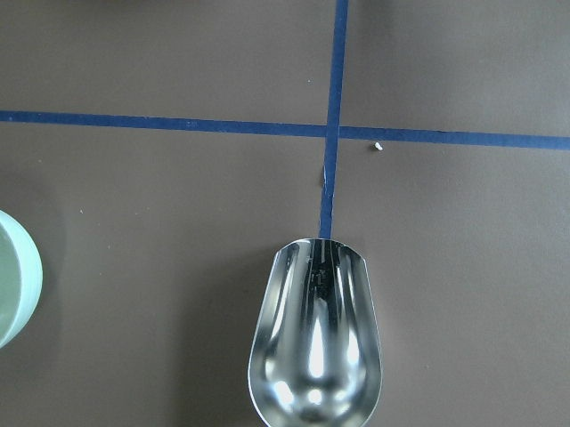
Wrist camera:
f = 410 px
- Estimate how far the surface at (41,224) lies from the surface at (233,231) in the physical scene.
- 17 cm
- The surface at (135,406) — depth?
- 35 cm
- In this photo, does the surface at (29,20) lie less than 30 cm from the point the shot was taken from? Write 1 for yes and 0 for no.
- 0
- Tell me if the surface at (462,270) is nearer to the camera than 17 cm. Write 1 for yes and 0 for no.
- 0
